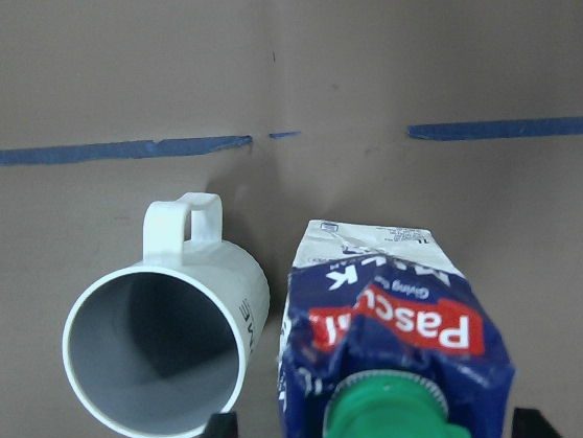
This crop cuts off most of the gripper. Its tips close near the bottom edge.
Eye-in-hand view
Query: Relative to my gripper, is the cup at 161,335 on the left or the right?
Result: left
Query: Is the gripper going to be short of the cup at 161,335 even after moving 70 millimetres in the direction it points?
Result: yes
